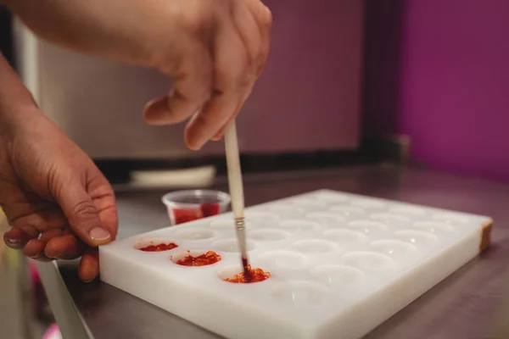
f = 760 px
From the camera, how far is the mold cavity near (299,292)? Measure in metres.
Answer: approximately 0.512 metres
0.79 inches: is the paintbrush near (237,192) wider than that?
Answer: no
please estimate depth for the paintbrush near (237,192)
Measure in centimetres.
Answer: approximately 53.5 centimetres
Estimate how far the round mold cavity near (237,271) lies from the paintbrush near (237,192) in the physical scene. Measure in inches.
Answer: approximately 2.3 inches
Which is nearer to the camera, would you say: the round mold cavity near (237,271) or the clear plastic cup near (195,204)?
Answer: the round mold cavity
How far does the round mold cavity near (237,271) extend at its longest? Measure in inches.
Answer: approximately 1.5 inches
